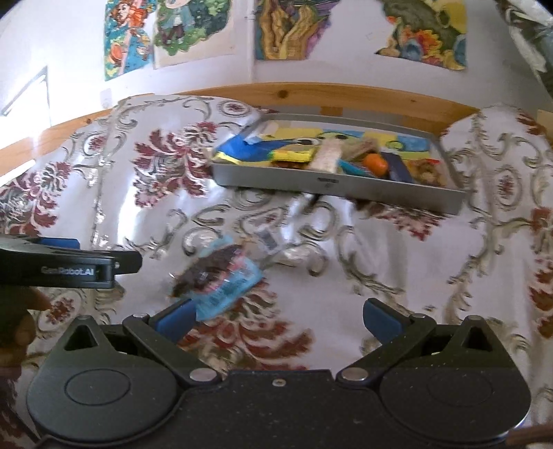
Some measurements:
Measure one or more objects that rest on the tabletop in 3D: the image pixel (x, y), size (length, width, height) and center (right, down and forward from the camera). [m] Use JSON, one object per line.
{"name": "blue plastic snack package", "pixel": [221, 273], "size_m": [0.078, 0.050, 0.040], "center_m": [-0.060, 0.056, 0.249]}

